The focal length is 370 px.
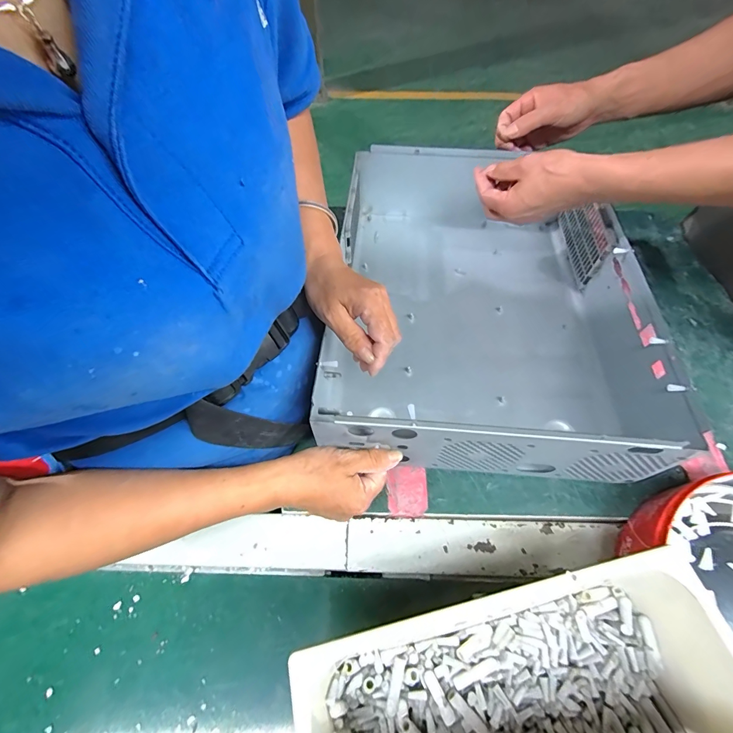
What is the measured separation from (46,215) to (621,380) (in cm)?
49.9

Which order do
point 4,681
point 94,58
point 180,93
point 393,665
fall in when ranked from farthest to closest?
1. point 4,681
2. point 393,665
3. point 180,93
4. point 94,58

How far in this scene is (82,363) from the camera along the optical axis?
15.1cm

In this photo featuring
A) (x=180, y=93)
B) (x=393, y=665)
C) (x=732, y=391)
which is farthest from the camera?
(x=732, y=391)

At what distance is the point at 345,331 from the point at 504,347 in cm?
25.4

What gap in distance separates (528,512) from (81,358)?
15.17 inches

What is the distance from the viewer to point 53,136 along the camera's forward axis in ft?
0.420

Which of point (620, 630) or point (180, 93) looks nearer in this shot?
point (180, 93)

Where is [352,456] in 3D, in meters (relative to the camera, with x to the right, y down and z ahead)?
(-0.012, 0.077, 0.316)

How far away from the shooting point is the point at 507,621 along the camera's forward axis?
283 mm

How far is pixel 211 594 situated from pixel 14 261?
333 millimetres

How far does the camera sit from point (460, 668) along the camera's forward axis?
0.270 metres

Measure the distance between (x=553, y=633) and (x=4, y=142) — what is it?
1.341 ft

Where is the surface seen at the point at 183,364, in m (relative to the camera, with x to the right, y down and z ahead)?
(-0.097, -0.001, 0.195)

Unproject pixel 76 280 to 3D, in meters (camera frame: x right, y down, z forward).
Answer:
(-0.112, -0.033, 0.141)

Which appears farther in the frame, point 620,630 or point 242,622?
point 242,622

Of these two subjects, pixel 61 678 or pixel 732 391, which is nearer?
pixel 61 678

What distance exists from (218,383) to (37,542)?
5.67 inches

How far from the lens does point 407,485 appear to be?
1.267ft

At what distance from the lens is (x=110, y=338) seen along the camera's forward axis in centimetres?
15.3

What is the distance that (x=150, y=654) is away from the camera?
0.319 metres

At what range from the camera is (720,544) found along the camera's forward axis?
350mm

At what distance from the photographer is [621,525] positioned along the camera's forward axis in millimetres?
365
